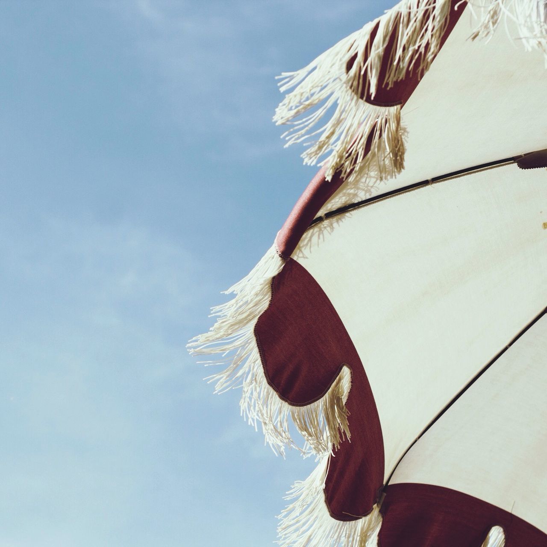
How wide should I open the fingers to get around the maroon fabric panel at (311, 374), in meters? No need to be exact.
0.2 m
